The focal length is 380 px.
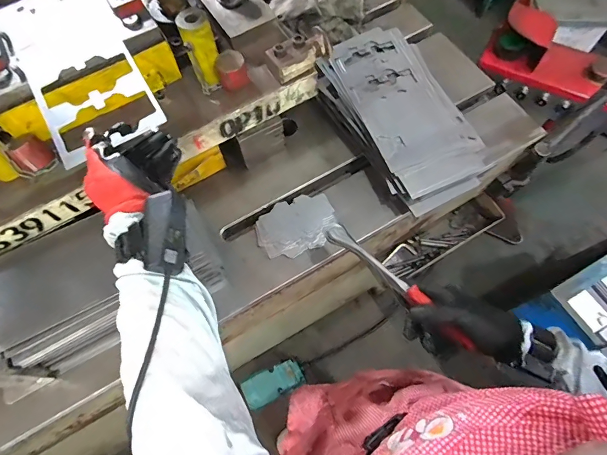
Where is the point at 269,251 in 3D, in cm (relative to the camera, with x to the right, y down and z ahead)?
(-5.1, 3.6, 58.0)

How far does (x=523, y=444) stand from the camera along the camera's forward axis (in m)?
0.238

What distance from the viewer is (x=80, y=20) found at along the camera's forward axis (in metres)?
0.495

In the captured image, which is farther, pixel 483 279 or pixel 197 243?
pixel 483 279

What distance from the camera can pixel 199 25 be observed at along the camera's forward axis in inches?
18.78

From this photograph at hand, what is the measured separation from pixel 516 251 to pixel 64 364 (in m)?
1.715

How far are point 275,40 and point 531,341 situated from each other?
0.550 meters

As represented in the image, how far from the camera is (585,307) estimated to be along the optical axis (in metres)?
1.189

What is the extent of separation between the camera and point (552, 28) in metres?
1.008

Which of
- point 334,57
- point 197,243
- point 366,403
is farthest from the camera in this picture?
point 334,57

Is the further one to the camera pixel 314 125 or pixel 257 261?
pixel 314 125

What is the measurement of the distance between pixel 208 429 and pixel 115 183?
24.2cm

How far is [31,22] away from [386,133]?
1.671ft

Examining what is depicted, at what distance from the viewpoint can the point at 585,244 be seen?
1602 millimetres

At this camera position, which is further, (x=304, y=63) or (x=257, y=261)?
(x=257, y=261)

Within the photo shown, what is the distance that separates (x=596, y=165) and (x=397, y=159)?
4.983 feet

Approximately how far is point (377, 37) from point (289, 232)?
1.262 feet

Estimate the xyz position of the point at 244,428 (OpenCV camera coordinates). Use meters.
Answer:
(-0.048, 0.161, 0.309)

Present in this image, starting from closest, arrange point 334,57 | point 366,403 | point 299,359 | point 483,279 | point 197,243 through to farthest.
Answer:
1. point 366,403
2. point 197,243
3. point 334,57
4. point 299,359
5. point 483,279

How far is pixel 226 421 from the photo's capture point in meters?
0.302

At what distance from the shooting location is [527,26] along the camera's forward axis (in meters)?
0.990

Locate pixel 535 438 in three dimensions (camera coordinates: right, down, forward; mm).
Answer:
(141, 129, 238)

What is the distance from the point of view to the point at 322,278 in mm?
661
